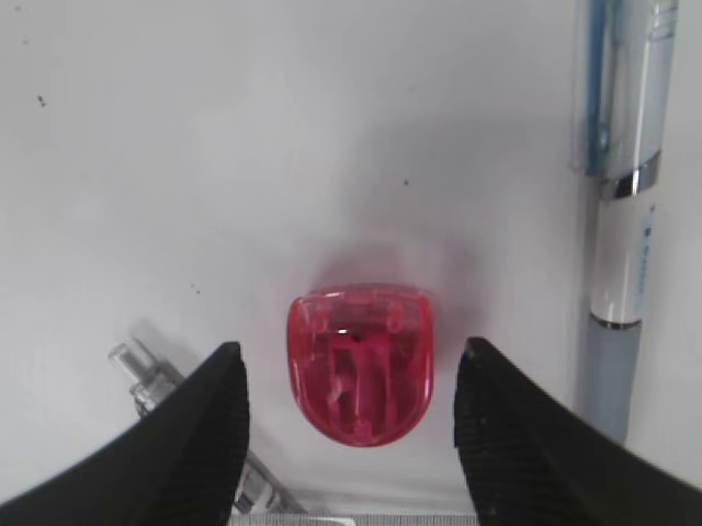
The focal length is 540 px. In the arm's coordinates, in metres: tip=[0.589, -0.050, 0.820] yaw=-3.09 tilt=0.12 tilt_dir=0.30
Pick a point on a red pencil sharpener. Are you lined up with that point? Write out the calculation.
Red pencil sharpener: at (359, 339)
Where the gripper would land: (352, 327)
Gap right in the picture ≈ 0.002 m
Gap up in the picture ≈ -0.003 m
Picture right, in the arm's axes = (cos(yaw), sin(yaw)) = (cos(-3.09), sin(-3.09)) = (-0.999, -0.052)
Picture up, in the arm's axes = (-sin(yaw), cos(yaw)) = (0.052, -0.999)
Move = gap right × picture right + gap up × picture up = 0.002 × (-0.999, -0.052) + (-0.003) × (0.052, -0.999) = (-0.002, 0.003) m
Goal = tip + move = (0.589, -0.050) + (-0.002, 0.003) = (0.587, -0.047) m
Length of the move = √((-0.002)² + 0.003²) = 0.004 m
Lined up (within 0.02 m)? 0.004 < 0.02, so yes
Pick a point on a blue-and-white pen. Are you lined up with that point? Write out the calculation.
Blue-and-white pen: at (642, 24)
Where the gripper would land: (352, 327)
Gap right in the picture ≈ 0.055 m
Gap up in the picture ≈ 0.068 m
Picture right, in the arm's axes = (cos(yaw), sin(yaw)) = (cos(-3.09), sin(-3.09)) = (-0.999, -0.052)
Picture up, in the arm's axes = (-sin(yaw), cos(yaw)) = (0.052, -0.999)
Move = gap right × picture right + gap up × picture up = 0.055 × (-0.999, -0.052) + 0.068 × (0.052, -0.999) = (-0.051, -0.071) m
Goal = tip + move = (0.589, -0.050) + (-0.051, -0.071) = (0.538, -0.121) m
Length of the move = √((-0.051)² + (-0.071)²) = 0.087 m
Lined up (within 0.02 m)? 0.087 ≥ 0.02, so no
